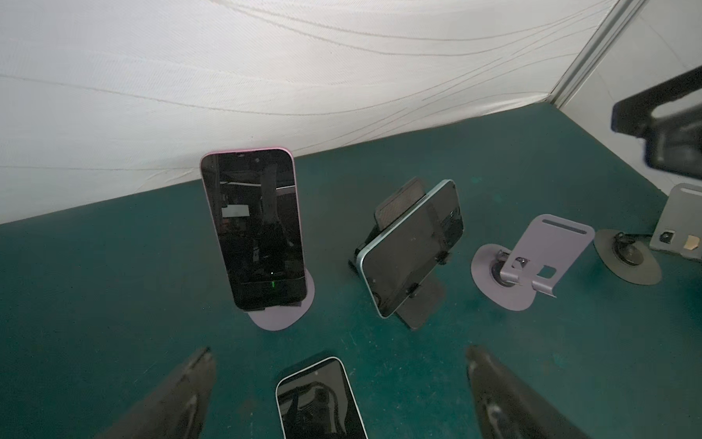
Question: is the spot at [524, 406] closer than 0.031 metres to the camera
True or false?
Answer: false

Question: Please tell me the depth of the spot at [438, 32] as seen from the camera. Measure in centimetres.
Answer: Looks like 38.1 centimetres.

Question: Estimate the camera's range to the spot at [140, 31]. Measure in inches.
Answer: Depth: 9.8 inches.

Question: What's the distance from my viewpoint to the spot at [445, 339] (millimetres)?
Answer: Looks like 313 millimetres.

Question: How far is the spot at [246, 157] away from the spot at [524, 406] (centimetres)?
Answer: Close to 20.2 centimetres.

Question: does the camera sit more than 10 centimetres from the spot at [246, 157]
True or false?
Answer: true

